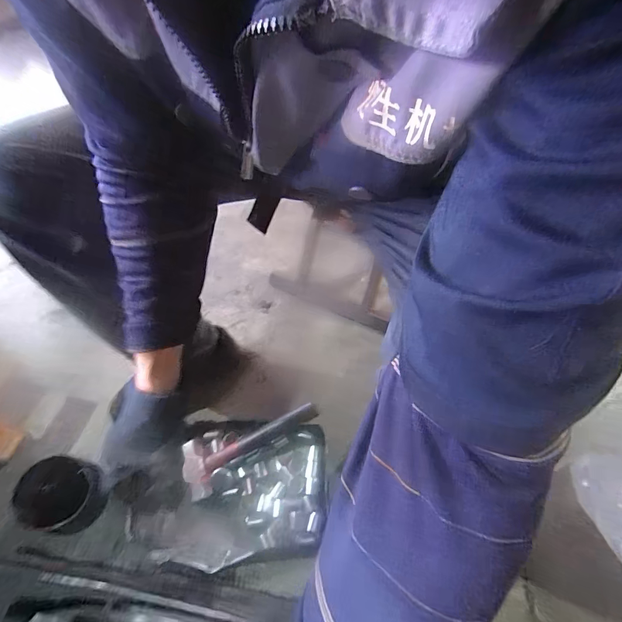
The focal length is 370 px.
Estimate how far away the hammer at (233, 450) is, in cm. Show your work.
Opposite edges: (191, 499), (317, 407)
True size across the line of sight ~ 26.5 cm
Size in the image = sqrt((317 - 191)**2 + (499 - 407)**2) = 156 px
Distance = focal length * true size / size in the image = 370 * 26.5 / 156 = 62.9 cm
